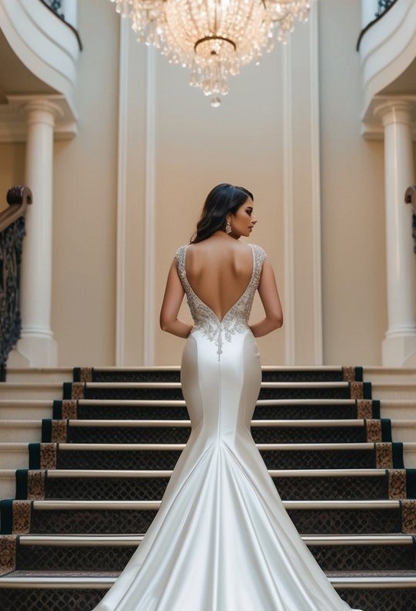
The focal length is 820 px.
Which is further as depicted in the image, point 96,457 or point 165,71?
point 165,71

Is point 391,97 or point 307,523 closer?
point 307,523

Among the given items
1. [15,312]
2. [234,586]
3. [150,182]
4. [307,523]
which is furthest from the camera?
[150,182]

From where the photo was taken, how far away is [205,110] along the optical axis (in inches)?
322

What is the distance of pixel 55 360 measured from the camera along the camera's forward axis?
724 centimetres

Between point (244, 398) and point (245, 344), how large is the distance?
0.73 ft

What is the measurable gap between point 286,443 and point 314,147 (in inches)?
152

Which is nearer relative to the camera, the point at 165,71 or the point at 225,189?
the point at 225,189

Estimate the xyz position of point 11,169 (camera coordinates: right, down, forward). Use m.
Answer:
(-1.94, -1.34, 8.19)

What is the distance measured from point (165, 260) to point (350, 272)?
181 cm

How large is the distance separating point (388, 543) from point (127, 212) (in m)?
4.87

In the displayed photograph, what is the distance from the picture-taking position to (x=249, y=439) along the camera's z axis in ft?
11.0

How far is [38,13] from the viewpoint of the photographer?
7.04 m

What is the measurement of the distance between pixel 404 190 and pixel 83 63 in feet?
11.3

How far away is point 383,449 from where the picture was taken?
15.7ft

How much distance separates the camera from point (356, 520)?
4227mm

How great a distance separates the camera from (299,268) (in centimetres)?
789

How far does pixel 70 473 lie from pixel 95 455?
325 millimetres

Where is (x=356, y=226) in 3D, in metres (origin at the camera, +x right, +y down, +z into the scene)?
(1.46, -0.78, 8.05)

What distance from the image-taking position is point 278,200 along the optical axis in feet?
26.3

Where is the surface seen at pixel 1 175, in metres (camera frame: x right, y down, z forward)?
(-2.05, -1.29, 8.19)

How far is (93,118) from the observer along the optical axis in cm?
820

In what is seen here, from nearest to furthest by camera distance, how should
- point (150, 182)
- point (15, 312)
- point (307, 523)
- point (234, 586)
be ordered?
point (234, 586) < point (307, 523) < point (15, 312) < point (150, 182)
